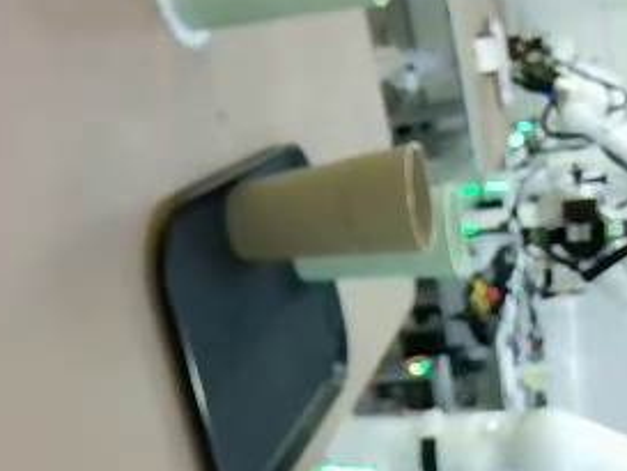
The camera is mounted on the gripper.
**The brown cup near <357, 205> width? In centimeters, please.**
It's about 6.9 cm across.

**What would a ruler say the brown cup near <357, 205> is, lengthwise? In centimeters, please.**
around 16.6 cm

